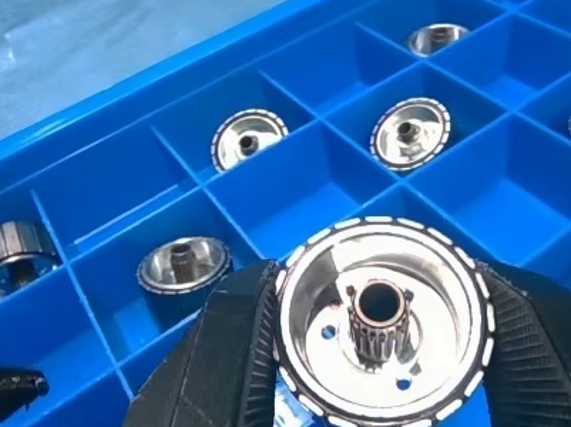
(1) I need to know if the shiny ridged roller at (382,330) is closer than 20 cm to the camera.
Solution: yes
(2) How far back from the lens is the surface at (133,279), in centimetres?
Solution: The camera is 21.2 cm from the surface at (133,279).
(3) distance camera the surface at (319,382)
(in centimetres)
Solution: 9.2 cm or so.
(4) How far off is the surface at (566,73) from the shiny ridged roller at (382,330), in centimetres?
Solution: Around 20.2 cm.
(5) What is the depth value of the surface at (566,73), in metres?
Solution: Roughly 0.240 m from the viewpoint.
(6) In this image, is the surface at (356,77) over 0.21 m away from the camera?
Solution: yes
